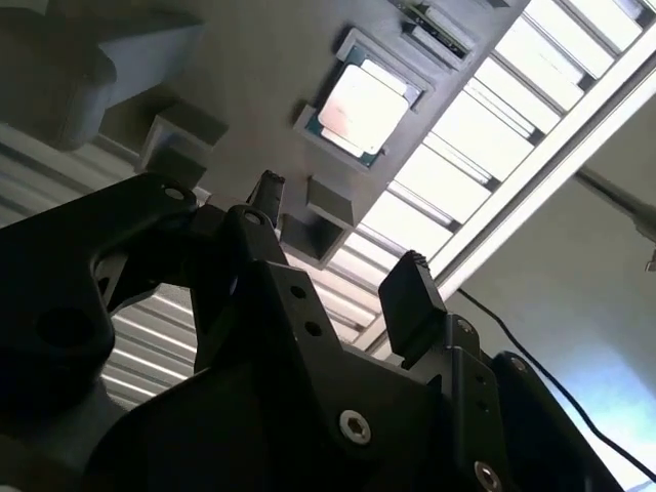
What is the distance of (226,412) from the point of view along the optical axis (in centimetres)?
6.6

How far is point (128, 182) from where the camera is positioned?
9.7 cm

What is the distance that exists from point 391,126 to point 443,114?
0.042 m

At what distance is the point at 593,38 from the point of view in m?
0.234

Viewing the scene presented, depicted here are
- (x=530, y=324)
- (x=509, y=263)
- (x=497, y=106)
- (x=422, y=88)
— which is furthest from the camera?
(x=530, y=324)

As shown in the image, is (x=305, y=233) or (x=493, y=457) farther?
(x=305, y=233)

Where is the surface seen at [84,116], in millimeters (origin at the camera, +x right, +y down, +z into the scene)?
(-69, -37, 115)

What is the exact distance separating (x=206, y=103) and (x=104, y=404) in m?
0.215

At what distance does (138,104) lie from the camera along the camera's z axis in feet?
0.797

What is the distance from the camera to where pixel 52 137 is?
0.115m

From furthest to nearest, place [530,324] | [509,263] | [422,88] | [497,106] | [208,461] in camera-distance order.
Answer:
[530,324], [509,263], [497,106], [422,88], [208,461]

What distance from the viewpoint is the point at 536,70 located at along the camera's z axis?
0.242 m

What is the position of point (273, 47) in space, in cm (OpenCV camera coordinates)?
(-3.1, -11.2, 22.7)

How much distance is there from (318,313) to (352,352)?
0.035ft

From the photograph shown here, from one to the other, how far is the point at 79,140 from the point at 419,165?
20.6 centimetres

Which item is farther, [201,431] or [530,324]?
[530,324]

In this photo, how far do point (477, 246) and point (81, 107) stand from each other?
0.269 m

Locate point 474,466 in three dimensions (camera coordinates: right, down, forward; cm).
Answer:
(2.4, 3.7, 6.7)

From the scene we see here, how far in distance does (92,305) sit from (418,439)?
61 millimetres

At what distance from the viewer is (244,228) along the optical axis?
0.099 metres

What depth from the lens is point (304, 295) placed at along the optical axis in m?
0.087

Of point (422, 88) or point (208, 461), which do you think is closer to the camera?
point (208, 461)

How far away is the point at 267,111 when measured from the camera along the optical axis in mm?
246
